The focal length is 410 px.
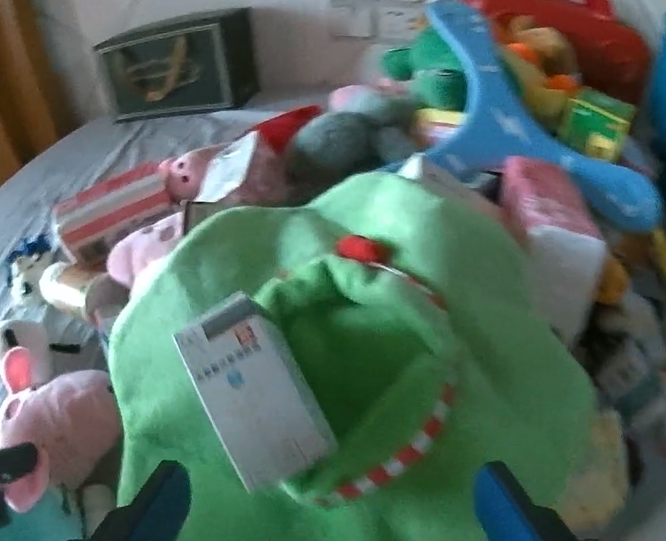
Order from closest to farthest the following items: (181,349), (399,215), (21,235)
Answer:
(181,349), (399,215), (21,235)

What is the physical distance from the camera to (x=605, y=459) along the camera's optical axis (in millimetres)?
193

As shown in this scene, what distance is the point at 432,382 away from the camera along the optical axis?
5.40 inches

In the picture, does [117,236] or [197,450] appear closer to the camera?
[197,450]

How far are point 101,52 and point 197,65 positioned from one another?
0.20 meters

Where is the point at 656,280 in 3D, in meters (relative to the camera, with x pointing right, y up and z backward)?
(0.291, 0.007, -0.292)

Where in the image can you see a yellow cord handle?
(182, 50)

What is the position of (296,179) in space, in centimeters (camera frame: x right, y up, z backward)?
(-2.9, 7.3, -32.3)

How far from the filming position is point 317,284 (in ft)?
0.56

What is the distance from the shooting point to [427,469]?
0.423 feet

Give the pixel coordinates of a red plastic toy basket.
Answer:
(562,20)

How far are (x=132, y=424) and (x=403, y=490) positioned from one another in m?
0.11

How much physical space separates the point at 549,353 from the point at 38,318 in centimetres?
43.8

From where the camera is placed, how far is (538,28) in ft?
1.29

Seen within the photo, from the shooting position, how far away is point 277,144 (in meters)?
0.39

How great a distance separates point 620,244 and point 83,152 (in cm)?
79.5

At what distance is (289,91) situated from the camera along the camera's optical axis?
0.71m

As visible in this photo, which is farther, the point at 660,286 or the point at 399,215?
the point at 660,286

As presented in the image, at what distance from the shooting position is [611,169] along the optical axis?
0.881 ft
